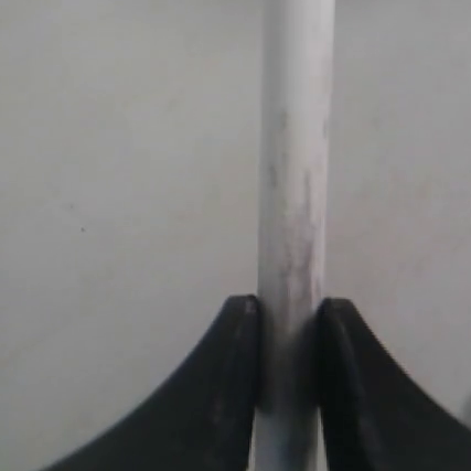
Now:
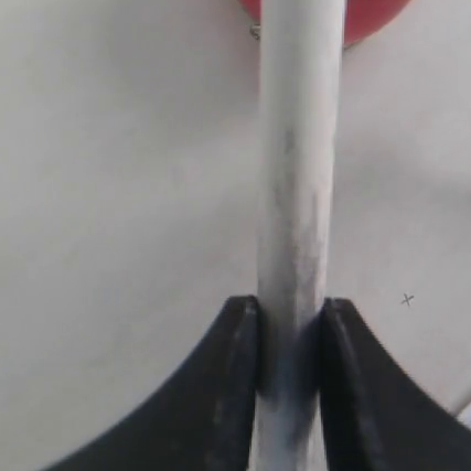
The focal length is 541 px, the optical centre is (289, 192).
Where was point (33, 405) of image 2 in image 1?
[122, 250]
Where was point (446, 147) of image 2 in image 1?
out of view
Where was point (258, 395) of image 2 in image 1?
moved
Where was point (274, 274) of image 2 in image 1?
moved
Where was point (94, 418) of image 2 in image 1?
[177, 271]
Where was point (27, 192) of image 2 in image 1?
[129, 40]
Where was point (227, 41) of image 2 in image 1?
out of view
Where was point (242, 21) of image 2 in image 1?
out of view
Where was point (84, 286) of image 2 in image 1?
[177, 140]
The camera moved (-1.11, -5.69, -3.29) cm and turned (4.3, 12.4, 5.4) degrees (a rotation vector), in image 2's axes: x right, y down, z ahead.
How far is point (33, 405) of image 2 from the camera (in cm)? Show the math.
Same point in image 1: (122, 250)
Lens distortion: small
Without the rotation = (122, 250) rotated by (-4.3, -12.4, -5.4) degrees = (-12, 323)
Shift in y = 323 − 405 = -82 px
Pixels from centre = 323 − 192 = 131 px
Depth = (focal length × move down − pixels from centre × move ahead) / shift = (541 × (-5.69) − 131 × (-3.29)) / (-82) = (-3078.29 − (-430.99)) / (-82) = -2647.3 / (-82) = 32.3 cm
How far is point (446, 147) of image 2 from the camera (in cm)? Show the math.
Same point in image 1: out of view, so can't triangulate
Estimated depth ≈ 37.8 cm
